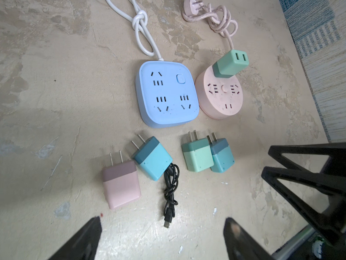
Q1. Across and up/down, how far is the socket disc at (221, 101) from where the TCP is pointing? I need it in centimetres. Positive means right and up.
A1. 11.4, 0.3

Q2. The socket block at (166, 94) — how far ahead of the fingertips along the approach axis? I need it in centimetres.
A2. 16.1

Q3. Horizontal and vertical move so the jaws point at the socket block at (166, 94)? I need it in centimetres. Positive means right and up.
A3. 0.9, 2.7

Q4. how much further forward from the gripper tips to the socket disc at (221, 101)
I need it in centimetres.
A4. 20.0

